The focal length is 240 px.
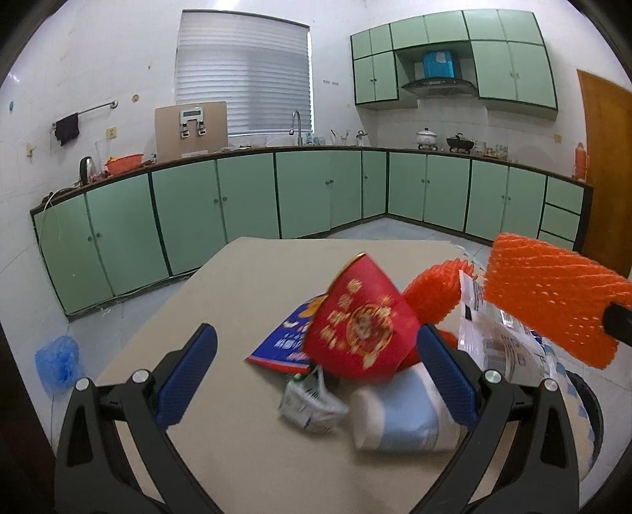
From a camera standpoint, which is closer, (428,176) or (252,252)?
(252,252)

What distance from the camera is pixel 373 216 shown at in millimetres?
2492

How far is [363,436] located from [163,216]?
1527 mm

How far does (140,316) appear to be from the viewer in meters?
1.09

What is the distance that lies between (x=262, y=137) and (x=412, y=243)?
150.6 centimetres

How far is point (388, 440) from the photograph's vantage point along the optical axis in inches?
5.07

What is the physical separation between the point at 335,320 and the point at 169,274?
154.2 centimetres

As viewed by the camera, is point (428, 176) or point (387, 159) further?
point (387, 159)

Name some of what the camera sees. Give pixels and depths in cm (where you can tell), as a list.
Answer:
- crumpled carton (308,403): 16.5 cm
- red paper cup (359,320): 17.7 cm
- pale blue cup (402,414): 13.8 cm
- blue wrapper (284,339): 25.2 cm
- clear printed bag (493,339)
- beige table (236,300): 35.4 cm

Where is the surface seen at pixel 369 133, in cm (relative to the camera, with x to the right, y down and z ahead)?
(65.3, -164.2, 281.9)

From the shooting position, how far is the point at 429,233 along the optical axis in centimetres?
213.4

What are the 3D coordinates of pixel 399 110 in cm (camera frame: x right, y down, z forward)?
(101.9, -190.1, 255.0)

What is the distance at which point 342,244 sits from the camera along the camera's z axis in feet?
1.76

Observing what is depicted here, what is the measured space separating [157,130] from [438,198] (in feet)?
7.92

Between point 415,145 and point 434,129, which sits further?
point 415,145

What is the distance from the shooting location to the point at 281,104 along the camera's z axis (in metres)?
2.00

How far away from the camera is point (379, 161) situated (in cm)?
231.4

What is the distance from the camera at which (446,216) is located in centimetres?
207.1
